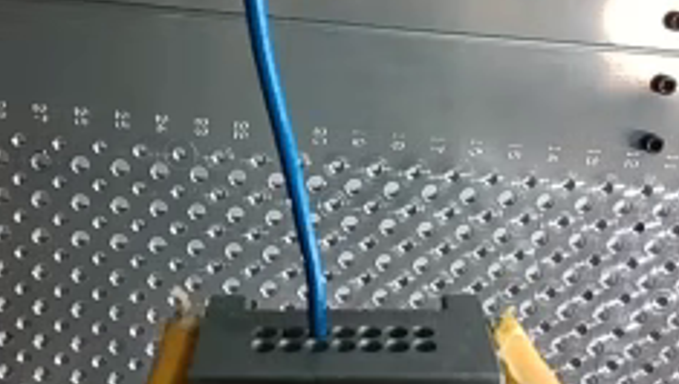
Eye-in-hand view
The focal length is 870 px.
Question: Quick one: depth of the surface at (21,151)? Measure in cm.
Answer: 43.9 cm.

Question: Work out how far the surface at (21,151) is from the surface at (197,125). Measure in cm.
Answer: 9.0 cm.

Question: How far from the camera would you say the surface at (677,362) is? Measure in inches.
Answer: 18.8 in.

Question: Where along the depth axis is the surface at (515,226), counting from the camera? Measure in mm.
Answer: 455 mm.

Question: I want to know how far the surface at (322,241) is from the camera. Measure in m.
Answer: 0.455 m.

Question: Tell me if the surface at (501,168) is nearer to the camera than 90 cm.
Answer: Yep.

